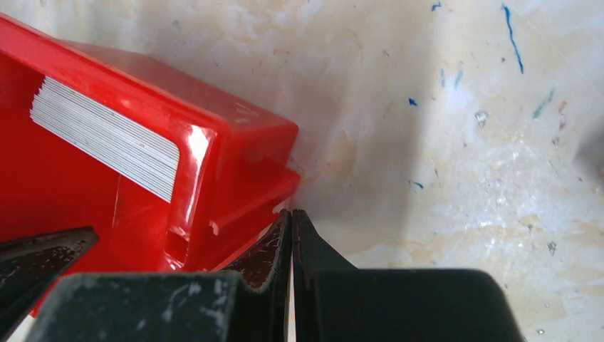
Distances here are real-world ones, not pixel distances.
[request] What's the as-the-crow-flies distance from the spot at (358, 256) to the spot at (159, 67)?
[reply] approx. 13.4 centimeters
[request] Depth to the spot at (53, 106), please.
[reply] approx. 11.8 centimeters
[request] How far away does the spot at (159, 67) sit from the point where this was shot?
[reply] approx. 15.1 centimeters
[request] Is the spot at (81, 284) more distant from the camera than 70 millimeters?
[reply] no
